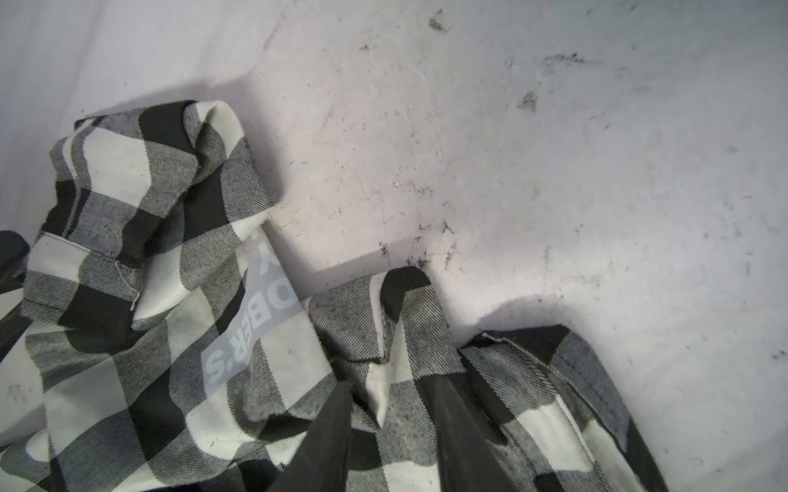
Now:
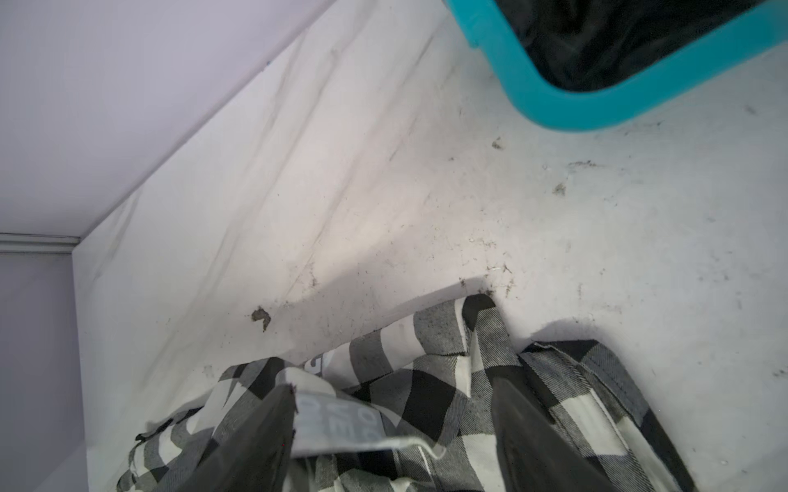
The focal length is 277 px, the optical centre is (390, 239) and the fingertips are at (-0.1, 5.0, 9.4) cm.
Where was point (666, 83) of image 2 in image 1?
out of view
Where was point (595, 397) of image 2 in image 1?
[561, 405]
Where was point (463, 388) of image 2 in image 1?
[375, 409]
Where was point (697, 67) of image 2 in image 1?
out of view
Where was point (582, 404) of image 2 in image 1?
[544, 416]
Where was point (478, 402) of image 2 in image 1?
[405, 423]
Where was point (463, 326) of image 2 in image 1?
[381, 317]
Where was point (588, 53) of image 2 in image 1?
out of view
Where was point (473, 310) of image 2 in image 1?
[398, 291]
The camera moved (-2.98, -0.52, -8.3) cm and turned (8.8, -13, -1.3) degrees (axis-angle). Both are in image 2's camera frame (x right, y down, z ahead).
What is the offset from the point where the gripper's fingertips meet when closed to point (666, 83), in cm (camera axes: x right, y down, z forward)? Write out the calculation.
In image 1: out of view, so can't triangulate
Estimated depth ~ 9.7 cm
Right of the camera ~ 9.7 cm
Down from the camera ~ -5.1 cm
From the fingertips = (right, down, depth) - fingertips = (9.7, -5.1, 9.7) - (-0.1, 5.0, 9.4) = (9.8, -10.1, 0.3) cm
If I closed now, would that point be between the fingertips? no
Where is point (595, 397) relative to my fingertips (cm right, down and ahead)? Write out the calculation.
In image 1: (561, 405)
Lens distortion: small
With the camera's turn undone = (561, 405) rotated by (-8.8, 13, 1.3) degrees = (692, 522)
Shift in y = 522 - 397 = 125 px
Pixels from centre = 522 - 239 = 283 px
Depth = (focal length * move down - pixels from centre * move ahead) / shift = (277 * (-0.52) - 283 * (-8.3)) / 125 = (-144.04 - (-2348.9)) / 125 = 2204.86 / 125 = 17.6 cm
Right of the camera ~ 13.1 cm
Down from the camera ~ 9.4 cm
From the fingertips = (right, down, depth) - fingertips = (13.1, 9.4, 17.6) - (-0.1, 5.0, 9.4) = (13.2, 4.4, 8.2) cm
If I closed now, would that point be between the fingertips? no
